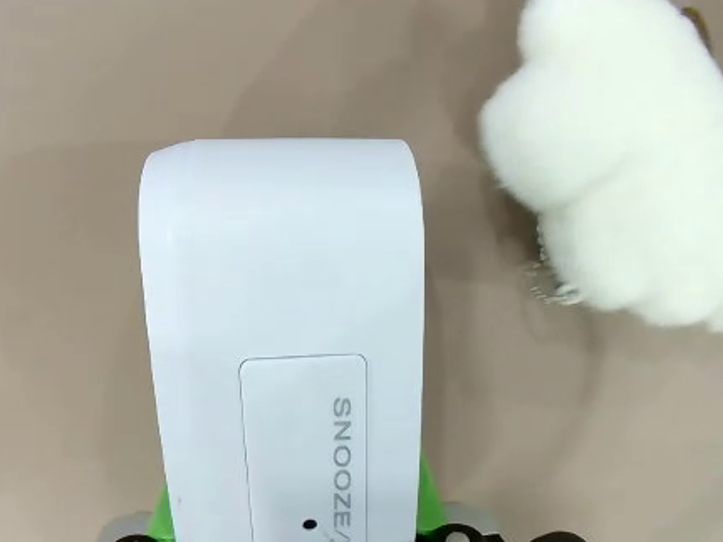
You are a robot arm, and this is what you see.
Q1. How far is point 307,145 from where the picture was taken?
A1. 10.1 cm

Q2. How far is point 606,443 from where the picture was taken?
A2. 17.8 cm

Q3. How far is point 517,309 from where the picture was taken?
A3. 16.3 cm

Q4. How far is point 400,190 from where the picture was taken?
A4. 9.7 cm

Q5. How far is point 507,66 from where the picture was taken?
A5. 14.5 cm

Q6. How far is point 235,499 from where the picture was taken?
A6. 9.9 cm

